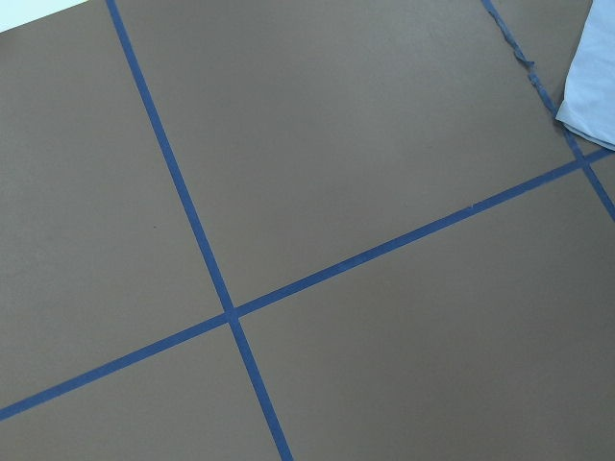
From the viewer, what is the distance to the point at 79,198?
46.1 cm

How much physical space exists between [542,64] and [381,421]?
1.384ft

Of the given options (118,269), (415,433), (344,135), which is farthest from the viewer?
(344,135)

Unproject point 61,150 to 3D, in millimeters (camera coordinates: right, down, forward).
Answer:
(-261, -88, 473)

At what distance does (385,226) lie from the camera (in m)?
0.46

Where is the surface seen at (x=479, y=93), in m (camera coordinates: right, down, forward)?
(0.189, -0.154, 0.492)

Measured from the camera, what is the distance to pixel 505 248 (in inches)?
17.86

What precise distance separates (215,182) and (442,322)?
0.27m

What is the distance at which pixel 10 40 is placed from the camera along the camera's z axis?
0.50 m

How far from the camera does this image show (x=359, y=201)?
1.521ft

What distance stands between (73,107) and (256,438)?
0.39 meters

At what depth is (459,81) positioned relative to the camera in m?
0.50

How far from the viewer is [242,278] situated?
0.45m

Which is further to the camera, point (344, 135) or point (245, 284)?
point (344, 135)

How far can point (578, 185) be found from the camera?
469mm

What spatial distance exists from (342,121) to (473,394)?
0.998 ft

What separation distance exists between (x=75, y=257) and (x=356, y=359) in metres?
0.30

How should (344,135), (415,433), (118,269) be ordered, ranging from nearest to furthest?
(415,433) → (118,269) → (344,135)

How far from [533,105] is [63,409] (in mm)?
570

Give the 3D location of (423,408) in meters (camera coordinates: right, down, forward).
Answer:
(0.108, 0.165, 0.419)

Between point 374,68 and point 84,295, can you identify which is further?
point 374,68

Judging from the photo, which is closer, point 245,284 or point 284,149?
point 245,284

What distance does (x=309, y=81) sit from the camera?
494 millimetres
